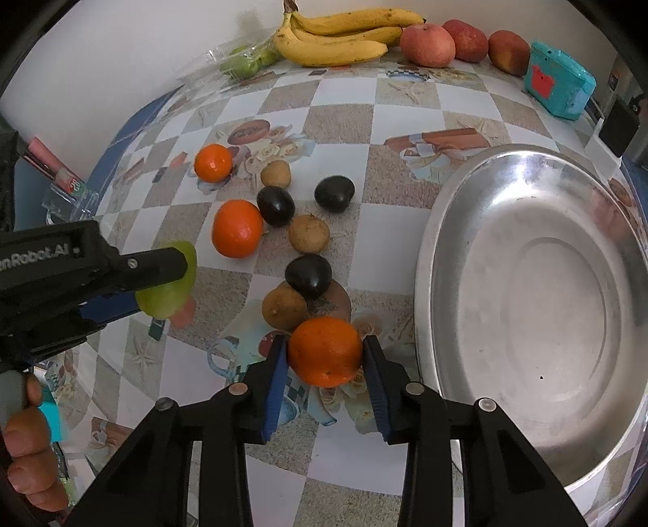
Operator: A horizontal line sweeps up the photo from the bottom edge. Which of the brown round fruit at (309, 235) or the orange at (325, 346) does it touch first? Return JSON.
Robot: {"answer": "the orange"}
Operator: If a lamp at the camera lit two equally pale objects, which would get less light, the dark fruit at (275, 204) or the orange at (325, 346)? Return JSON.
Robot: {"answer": "the dark fruit"}
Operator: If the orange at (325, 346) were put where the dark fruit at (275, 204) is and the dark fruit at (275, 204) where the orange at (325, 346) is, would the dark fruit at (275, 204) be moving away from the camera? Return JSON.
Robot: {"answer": "no"}
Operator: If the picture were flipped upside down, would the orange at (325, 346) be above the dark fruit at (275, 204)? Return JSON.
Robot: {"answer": "yes"}
